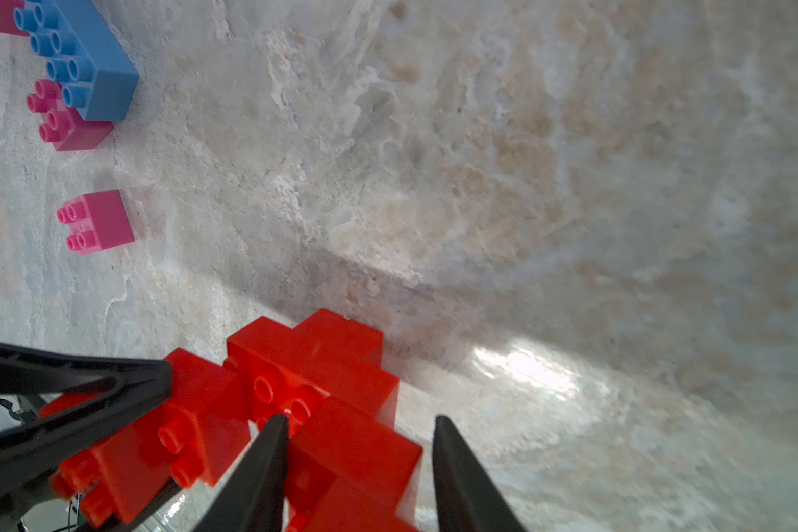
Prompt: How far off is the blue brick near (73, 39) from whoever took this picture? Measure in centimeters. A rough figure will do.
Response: The depth is 16 cm.

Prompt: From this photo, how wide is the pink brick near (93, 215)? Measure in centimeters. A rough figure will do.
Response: About 3 cm across.

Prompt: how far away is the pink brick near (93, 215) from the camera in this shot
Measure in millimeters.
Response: About 198 mm from the camera.

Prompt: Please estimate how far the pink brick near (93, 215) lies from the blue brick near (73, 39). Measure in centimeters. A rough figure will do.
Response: It's about 9 cm.

